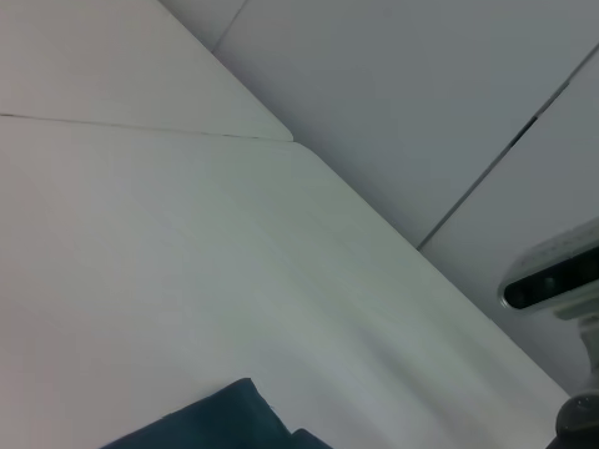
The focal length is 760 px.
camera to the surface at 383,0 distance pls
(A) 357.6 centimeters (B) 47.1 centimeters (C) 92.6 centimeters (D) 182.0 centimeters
(C)
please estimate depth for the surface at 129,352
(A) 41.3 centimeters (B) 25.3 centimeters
(A)
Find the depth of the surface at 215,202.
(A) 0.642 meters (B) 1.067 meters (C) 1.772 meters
(A)
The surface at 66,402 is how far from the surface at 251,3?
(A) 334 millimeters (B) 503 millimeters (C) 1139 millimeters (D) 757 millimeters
(D)
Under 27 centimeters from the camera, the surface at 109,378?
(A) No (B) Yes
(A)
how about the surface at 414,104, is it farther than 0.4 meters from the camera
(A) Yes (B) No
(A)
